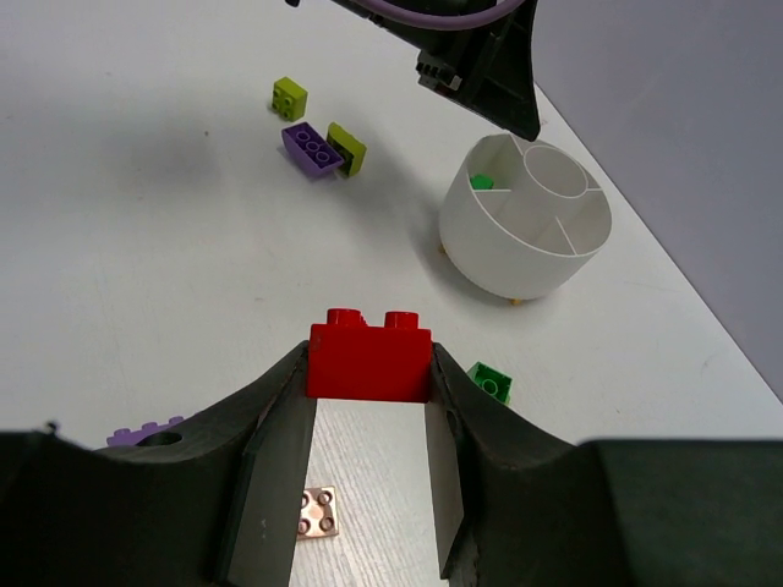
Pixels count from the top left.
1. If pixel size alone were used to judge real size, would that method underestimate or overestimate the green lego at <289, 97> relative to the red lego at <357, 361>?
Underestimate.
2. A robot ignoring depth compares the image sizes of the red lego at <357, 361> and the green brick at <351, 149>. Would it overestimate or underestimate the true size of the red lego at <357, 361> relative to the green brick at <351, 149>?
Overestimate.
